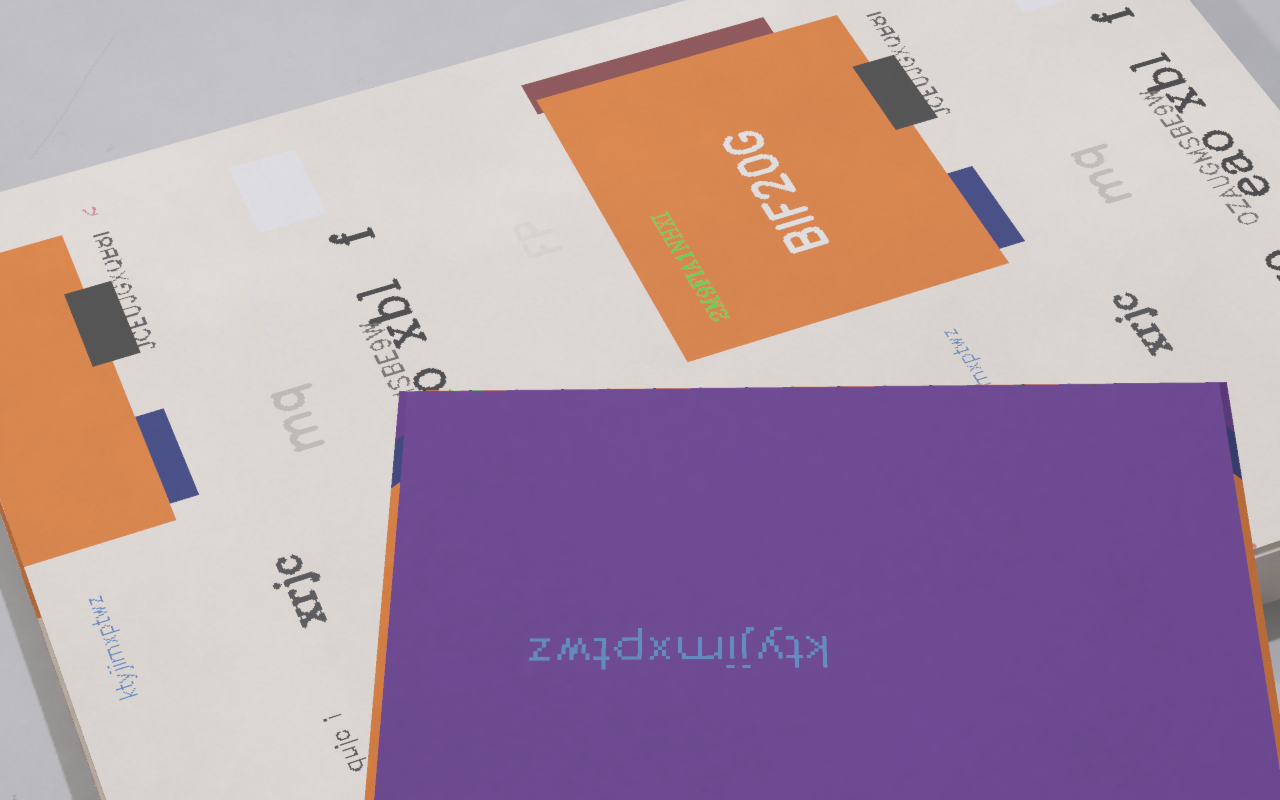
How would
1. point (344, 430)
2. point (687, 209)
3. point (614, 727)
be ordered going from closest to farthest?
1. point (614, 727)
2. point (344, 430)
3. point (687, 209)

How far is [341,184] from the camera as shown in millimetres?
543

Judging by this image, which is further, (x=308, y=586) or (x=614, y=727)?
(x=308, y=586)

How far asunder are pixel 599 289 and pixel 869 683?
0.29 m

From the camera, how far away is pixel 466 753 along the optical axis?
0.23 meters

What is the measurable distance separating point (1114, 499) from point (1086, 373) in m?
0.27

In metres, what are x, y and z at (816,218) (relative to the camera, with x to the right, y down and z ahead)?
(0.030, -0.030, 0.534)

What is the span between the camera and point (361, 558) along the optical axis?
0.49 m

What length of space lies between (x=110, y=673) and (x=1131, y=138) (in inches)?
7.78

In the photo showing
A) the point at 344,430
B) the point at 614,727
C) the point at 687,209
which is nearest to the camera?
the point at 614,727

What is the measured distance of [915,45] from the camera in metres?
0.56

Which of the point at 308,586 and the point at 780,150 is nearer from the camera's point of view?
the point at 308,586

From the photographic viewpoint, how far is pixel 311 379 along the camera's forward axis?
51.2 centimetres

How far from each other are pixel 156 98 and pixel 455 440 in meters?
0.34

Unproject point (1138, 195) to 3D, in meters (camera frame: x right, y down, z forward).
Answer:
(0.084, -0.034, 0.536)

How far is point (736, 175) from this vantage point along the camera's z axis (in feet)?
1.78

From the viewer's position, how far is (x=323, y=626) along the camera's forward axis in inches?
18.77

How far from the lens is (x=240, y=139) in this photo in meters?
0.55

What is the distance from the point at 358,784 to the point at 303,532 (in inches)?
1.94

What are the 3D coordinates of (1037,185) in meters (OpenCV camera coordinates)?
(0.067, -0.036, 0.538)

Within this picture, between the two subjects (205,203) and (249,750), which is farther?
(205,203)

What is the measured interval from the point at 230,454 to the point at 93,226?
0.06 m

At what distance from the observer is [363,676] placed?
470 millimetres
